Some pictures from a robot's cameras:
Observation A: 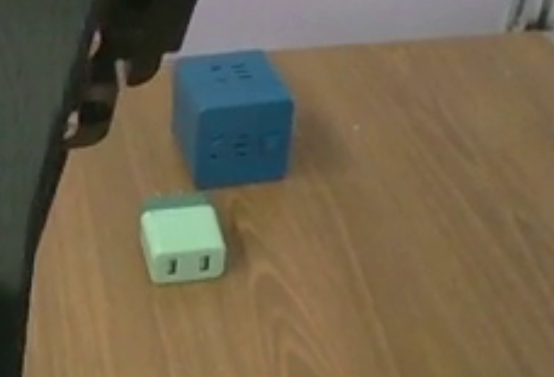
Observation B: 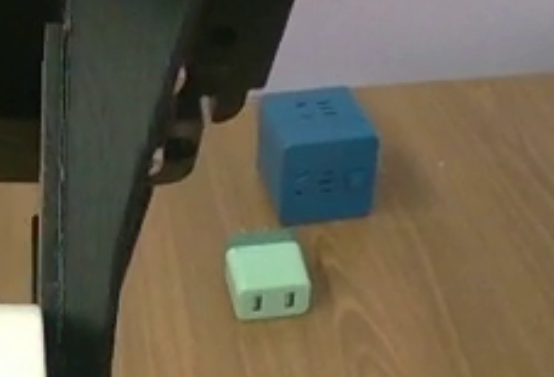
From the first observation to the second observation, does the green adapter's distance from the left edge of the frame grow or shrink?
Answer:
grow
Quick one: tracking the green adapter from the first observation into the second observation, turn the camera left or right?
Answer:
right
